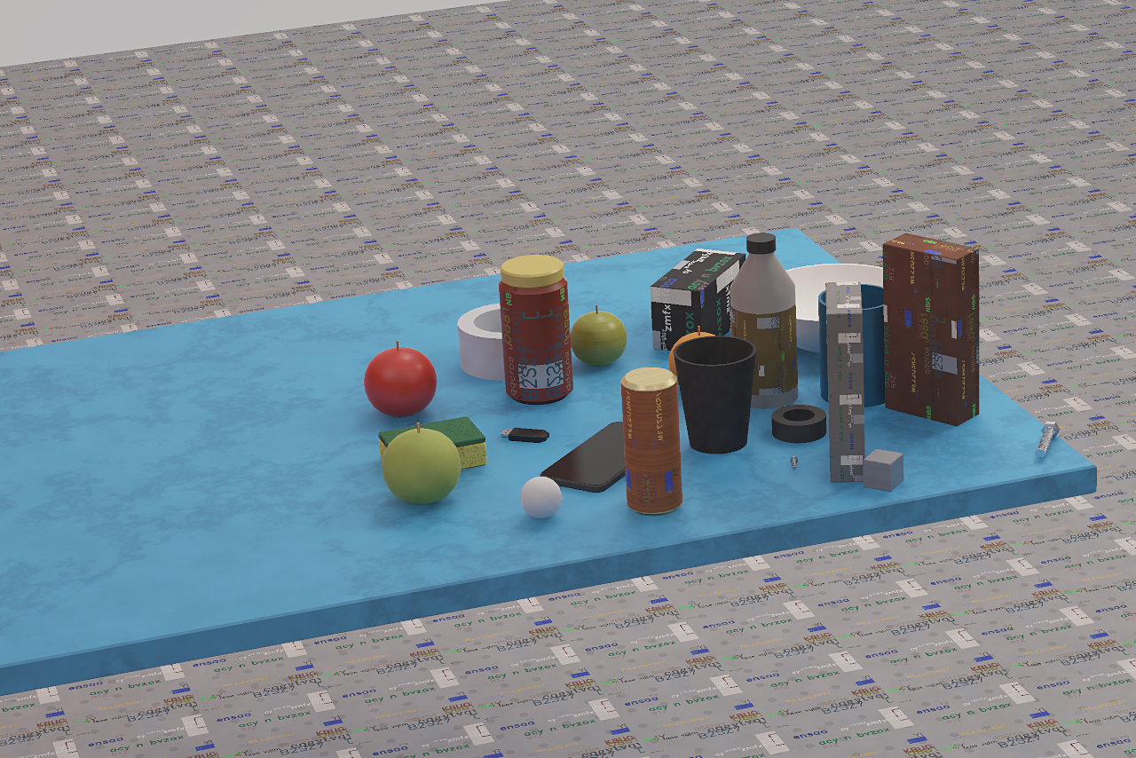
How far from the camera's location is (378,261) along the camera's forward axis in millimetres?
5673

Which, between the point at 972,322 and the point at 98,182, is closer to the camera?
the point at 972,322

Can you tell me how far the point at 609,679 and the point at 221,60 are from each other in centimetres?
341.0

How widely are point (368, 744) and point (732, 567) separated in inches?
27.47

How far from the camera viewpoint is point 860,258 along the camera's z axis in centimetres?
553.8

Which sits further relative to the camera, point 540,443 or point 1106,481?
point 1106,481

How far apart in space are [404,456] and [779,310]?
43.6cm

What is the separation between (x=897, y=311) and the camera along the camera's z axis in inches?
116.88

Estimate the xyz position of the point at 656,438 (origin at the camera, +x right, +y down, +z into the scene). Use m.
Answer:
(0.083, 0.055, 2.770)

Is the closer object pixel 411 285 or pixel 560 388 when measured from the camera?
pixel 560 388

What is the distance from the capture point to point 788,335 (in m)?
3.02

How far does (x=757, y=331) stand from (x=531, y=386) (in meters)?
0.24

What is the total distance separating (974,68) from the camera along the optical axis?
21.911ft

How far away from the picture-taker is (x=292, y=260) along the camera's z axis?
18.717 feet

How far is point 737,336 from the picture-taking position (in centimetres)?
302.3

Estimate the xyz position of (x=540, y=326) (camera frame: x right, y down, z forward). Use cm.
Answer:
(-2.8, -5.4, 304.1)

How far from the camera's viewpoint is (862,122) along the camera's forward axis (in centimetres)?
634.6
